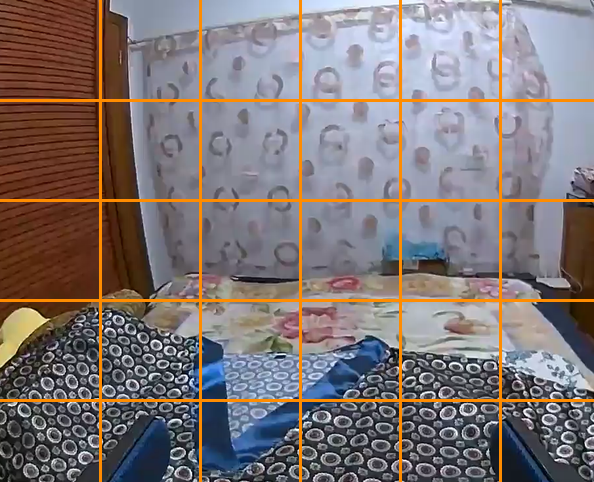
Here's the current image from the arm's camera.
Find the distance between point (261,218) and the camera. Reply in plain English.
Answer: The scene depth at point (261,218) is 7.6 ft.
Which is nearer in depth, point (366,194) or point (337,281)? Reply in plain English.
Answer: The nearer to the camera, of point (366,194) and point (337,281), is point (337,281).
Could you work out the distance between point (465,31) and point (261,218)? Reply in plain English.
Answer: The vector from point (465,31) to point (261,218) has a length of 5.2 ft.
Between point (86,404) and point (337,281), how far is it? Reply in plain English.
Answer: The Euclidean distance from point (337,281) to point (86,404) measures 4.1 ft.
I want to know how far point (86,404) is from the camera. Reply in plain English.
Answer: The range from the camera to point (86,404) is 1.2 ft.
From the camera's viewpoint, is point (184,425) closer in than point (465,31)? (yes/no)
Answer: yes
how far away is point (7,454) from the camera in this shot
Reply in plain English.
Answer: Point (7,454) lies at roughly 0.9 ft from the camera.
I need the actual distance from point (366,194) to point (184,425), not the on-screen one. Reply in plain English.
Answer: The direct distance between point (366,194) and point (184,425) works out to 6.3 ft.
